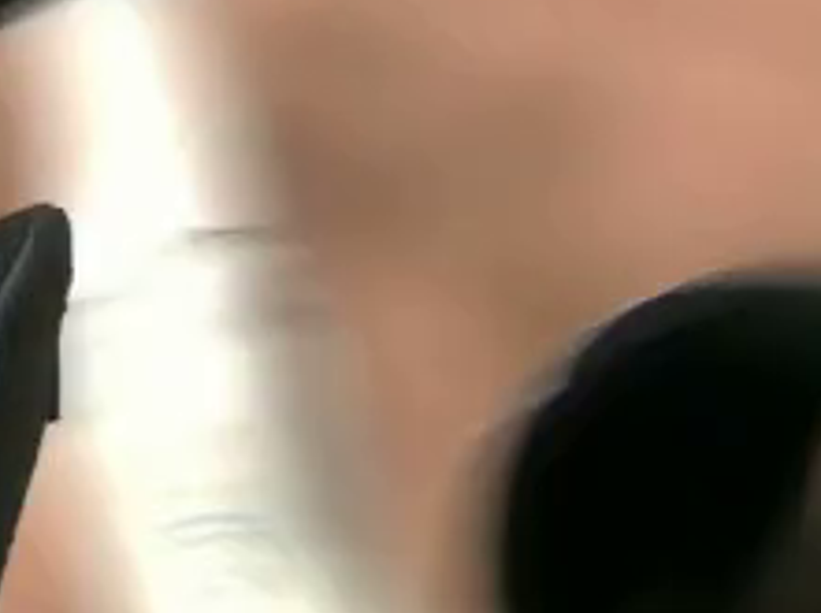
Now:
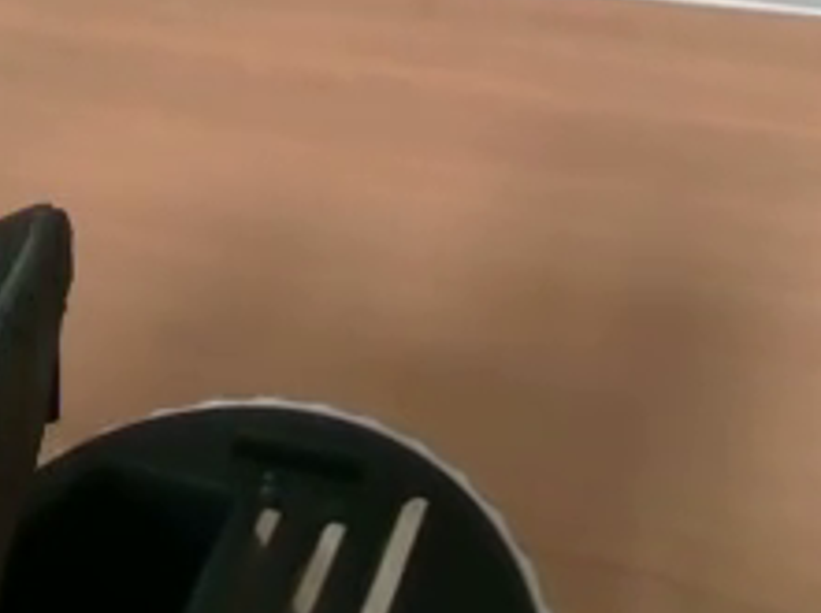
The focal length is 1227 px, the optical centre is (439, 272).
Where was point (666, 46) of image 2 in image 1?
out of view
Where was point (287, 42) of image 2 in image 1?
out of view
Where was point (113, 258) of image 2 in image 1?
[545, 153]
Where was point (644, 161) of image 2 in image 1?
out of view
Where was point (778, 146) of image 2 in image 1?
out of view
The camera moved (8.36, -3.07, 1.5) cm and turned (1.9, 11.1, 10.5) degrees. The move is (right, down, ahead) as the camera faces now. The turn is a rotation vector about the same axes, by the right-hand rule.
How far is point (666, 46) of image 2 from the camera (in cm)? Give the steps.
Same point in image 1: out of view, so can't triangulate
Depth by eye ≈ 64.5 cm
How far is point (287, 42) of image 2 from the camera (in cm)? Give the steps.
Same point in image 1: out of view, so can't triangulate
Depth by eye ≈ 69.2 cm
